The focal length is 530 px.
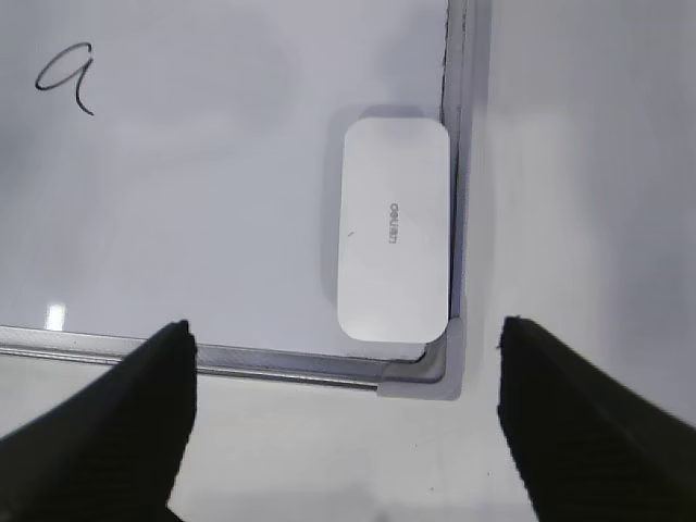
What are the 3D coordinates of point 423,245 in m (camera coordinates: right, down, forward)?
(0.041, 0.002, 0.302)

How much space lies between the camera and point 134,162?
13.80 inches

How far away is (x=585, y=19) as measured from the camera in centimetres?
35.1

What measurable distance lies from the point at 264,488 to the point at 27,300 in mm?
189

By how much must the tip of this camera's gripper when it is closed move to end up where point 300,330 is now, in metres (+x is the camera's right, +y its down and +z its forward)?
(-0.029, 0.029, 0.203)

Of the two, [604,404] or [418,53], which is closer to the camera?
[604,404]

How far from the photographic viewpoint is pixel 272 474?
1.038 ft

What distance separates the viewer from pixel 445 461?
311mm

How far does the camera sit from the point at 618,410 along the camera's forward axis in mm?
81

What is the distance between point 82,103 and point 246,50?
0.115 metres

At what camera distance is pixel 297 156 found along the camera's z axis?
0.343 m

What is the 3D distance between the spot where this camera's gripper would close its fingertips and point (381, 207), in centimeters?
19.3

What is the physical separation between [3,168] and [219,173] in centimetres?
14.4

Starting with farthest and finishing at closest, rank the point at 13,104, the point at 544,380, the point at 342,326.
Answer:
the point at 13,104 → the point at 342,326 → the point at 544,380

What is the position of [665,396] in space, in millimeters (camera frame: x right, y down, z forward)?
(180, 89, 308)

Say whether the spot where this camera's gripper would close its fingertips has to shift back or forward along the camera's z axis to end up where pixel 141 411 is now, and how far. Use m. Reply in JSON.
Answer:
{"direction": "back", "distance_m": 0.028}

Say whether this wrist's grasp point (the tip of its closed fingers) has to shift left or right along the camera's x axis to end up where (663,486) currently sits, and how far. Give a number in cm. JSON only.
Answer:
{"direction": "right", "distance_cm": 3.7}

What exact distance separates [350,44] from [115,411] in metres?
0.314

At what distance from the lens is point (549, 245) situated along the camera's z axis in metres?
0.326

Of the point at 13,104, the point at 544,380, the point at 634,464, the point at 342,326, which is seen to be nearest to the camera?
the point at 634,464

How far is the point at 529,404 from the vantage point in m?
0.102

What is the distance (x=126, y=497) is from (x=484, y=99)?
1.033ft

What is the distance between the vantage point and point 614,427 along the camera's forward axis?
7.6 cm

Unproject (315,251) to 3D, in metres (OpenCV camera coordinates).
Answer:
(-0.022, 0.007, 0.332)

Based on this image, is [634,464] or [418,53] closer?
[634,464]

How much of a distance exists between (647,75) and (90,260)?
37.2cm
